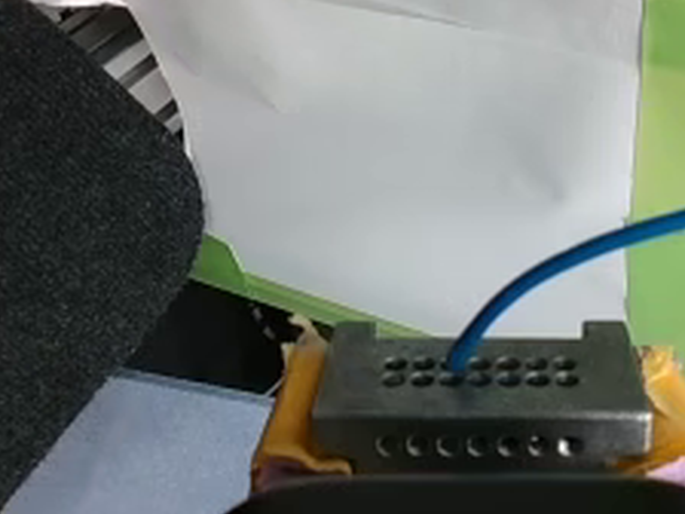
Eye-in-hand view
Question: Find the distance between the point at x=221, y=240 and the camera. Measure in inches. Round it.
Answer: ~20 inches

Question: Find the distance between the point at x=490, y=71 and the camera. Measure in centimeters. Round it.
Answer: ~31 centimeters

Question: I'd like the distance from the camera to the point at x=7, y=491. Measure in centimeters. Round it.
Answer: ~44 centimeters

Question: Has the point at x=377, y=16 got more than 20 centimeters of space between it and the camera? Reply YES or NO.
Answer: YES

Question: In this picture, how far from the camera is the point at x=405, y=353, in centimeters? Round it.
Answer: ~12 centimeters

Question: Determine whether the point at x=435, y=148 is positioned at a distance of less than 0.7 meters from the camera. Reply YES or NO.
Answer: YES

